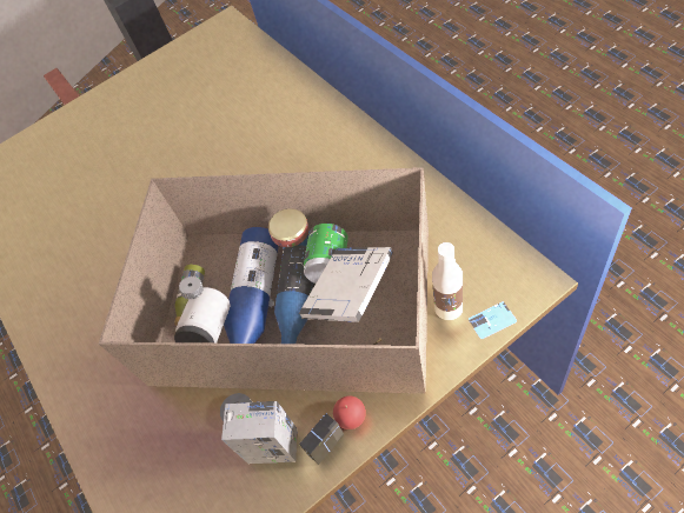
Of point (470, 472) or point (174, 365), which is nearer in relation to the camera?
point (174, 365)

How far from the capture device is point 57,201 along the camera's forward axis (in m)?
1.693

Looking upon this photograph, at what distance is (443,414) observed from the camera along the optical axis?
2009mm

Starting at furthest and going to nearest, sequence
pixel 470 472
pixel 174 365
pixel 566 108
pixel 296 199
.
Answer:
pixel 566 108
pixel 470 472
pixel 296 199
pixel 174 365

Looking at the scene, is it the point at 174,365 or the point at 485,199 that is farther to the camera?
the point at 485,199

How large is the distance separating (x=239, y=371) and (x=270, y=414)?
158 mm

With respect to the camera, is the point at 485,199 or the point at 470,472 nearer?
the point at 485,199

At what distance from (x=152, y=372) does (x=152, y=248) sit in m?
0.274

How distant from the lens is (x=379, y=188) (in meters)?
1.326

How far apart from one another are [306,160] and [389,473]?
1.013 m

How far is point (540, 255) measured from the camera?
1.358 m

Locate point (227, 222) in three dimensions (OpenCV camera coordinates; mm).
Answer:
(-275, -81, 1488)

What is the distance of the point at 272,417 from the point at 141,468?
1.166 feet

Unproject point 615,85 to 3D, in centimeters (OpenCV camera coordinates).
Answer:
(116.6, -73.2, 264.4)

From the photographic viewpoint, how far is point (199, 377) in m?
1.268

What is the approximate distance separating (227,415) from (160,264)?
1.480 ft

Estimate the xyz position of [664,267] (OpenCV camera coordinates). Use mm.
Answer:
(1124, 39, 2157)

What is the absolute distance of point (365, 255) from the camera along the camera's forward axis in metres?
1.209

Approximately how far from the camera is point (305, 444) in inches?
44.83

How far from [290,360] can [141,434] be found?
15.42 inches

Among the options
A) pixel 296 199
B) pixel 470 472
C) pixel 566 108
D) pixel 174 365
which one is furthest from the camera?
pixel 566 108

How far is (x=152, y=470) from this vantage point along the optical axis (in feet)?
4.074

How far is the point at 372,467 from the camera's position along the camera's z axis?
1.955 meters
